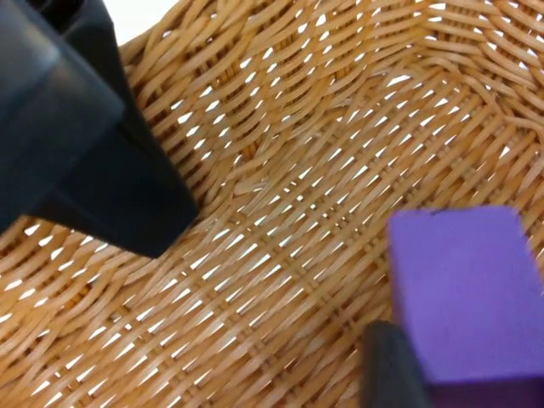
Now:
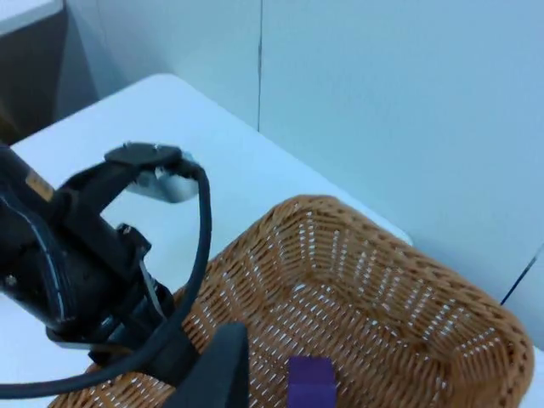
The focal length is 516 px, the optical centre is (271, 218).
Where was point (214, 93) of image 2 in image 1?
out of view
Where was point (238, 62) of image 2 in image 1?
out of view
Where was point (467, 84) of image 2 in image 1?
out of view
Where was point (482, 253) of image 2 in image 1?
out of view
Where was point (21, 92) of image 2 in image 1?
out of view
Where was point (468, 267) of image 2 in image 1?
out of view
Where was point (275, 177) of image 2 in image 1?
out of view
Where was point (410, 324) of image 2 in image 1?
out of view
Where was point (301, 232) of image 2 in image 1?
out of view
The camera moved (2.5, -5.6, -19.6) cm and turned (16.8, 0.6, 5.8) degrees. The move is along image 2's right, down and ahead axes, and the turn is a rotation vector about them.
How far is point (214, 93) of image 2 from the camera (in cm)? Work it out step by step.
Match in image 1: out of view, so can't triangulate
Estimated depth ≈ 79.6 cm
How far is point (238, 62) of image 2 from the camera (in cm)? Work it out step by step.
Match in image 1: out of view, so can't triangulate
Estimated depth ≈ 70.6 cm
